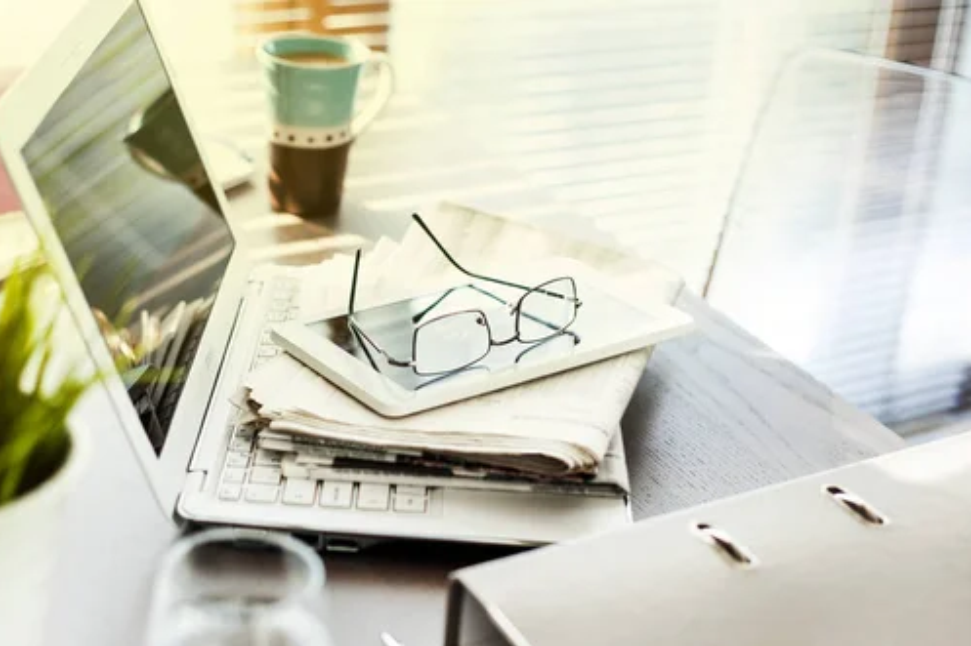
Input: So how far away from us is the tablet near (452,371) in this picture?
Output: 127.3 centimeters
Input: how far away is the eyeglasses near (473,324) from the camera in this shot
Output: 133.1 centimeters
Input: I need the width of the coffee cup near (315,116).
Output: 7.5 centimeters
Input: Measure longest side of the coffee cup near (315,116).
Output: 13.5 centimeters
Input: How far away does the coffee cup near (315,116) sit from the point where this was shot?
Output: 158.7 centimeters
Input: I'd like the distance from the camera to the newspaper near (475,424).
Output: 122.9 centimeters
